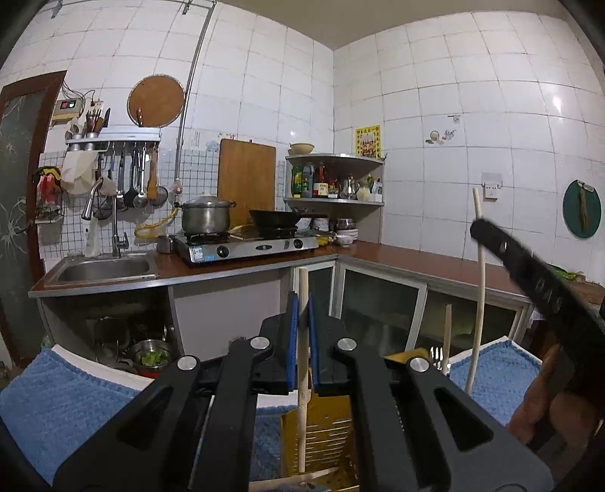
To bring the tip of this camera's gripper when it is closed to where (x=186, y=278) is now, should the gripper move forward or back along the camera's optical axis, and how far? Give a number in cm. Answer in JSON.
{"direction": "forward", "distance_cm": 64.6}

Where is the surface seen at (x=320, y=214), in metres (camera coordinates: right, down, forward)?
(0.144, -0.215, 1.805)

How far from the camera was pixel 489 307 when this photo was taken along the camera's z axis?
2.348 ft

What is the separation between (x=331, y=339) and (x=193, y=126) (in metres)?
1.505

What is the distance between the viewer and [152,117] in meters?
1.001

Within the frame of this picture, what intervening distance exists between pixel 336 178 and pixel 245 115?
830mm

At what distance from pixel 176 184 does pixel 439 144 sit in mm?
1690

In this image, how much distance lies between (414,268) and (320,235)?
2.063ft

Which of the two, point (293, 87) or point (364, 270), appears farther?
point (293, 87)

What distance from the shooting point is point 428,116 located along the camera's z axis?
4.311 feet

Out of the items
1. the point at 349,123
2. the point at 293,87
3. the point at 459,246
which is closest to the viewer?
the point at 459,246

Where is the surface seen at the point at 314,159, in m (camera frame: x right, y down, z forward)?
(0.090, -0.591, 1.604)

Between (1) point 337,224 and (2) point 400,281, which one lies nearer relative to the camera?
(2) point 400,281

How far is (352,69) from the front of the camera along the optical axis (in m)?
1.732

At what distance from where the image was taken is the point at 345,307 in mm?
1336

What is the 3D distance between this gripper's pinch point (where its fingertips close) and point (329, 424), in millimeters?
118

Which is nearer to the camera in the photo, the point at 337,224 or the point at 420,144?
the point at 420,144

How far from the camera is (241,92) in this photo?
4.464 ft

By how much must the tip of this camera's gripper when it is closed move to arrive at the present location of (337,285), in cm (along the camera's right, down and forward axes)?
(20.6, 21.6, 119.7)

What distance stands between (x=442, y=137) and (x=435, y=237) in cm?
69.8

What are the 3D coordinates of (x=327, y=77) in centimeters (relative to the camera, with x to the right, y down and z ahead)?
(24.7, -159.9, 185.7)

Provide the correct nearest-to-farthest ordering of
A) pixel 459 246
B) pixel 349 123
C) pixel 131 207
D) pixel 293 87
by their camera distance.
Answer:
pixel 131 207
pixel 459 246
pixel 293 87
pixel 349 123

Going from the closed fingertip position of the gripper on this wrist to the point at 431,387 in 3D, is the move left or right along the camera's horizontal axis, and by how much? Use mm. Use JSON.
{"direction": "right", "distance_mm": 39}

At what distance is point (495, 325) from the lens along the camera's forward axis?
0.694 meters

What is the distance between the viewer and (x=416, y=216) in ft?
4.915

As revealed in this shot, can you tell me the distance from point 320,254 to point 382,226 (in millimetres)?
710

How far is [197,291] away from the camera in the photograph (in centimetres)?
86.3
